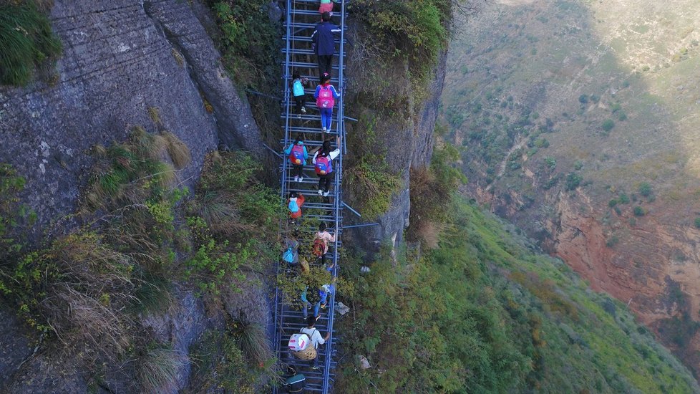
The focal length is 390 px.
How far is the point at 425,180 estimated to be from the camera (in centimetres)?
1078

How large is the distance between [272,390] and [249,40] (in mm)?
5925

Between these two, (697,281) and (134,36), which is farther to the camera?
(697,281)

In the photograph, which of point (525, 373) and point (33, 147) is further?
point (525, 373)

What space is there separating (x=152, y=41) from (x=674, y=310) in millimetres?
43539

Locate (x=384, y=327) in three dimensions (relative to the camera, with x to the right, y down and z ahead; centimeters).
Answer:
(72, 272, 805)

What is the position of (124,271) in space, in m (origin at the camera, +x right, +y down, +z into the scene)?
(-2.31, 0.77, 3.97)

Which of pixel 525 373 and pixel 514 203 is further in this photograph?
pixel 514 203

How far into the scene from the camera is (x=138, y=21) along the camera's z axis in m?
5.11

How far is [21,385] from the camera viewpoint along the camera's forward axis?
10.8ft

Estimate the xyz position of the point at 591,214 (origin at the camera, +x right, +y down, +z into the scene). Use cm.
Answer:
(2327, 169, 3731)

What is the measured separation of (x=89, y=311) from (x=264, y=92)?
15.4ft

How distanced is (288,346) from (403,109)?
517 cm

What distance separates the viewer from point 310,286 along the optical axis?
6883 mm

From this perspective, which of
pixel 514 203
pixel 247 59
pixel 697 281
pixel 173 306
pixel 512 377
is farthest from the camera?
pixel 514 203

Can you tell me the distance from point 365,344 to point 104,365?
15.7 feet

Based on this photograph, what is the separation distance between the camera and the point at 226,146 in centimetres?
665

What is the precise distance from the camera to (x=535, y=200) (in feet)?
136

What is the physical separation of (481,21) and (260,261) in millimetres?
62349

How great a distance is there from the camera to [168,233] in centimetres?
470

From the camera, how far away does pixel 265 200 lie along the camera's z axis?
20.2 feet

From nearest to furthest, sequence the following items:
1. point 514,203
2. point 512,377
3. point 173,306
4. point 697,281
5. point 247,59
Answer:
point 173,306 < point 247,59 < point 512,377 < point 697,281 < point 514,203

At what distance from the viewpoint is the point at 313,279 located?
22.2ft
